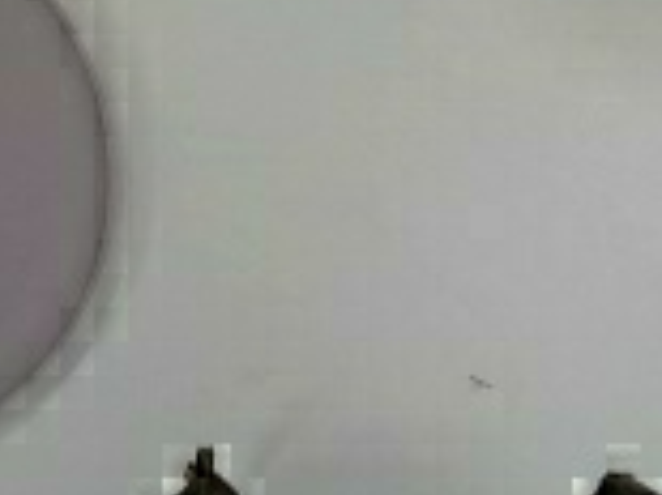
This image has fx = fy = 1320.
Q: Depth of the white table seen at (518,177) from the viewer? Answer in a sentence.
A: The white table seen at (518,177) sits about 0.545 m away.
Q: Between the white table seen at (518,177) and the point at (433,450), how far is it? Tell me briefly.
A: Around 0.115 m, point to point.
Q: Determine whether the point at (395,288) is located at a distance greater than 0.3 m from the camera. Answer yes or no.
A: yes
